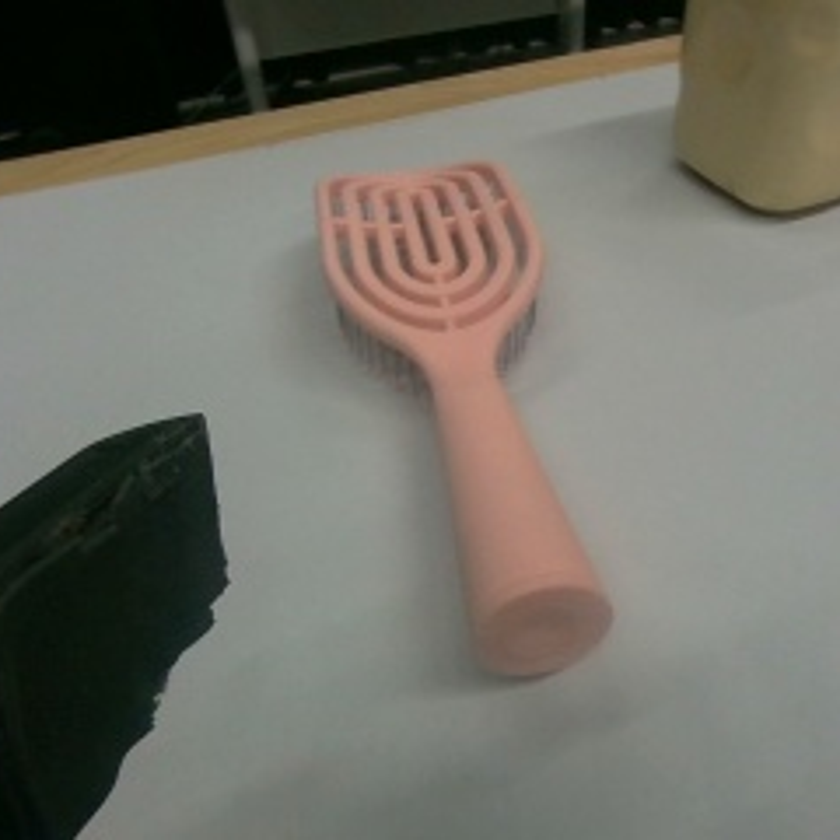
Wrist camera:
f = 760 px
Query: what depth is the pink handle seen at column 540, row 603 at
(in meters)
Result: 0.157 m
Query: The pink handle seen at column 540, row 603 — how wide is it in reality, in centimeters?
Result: 2.4 cm
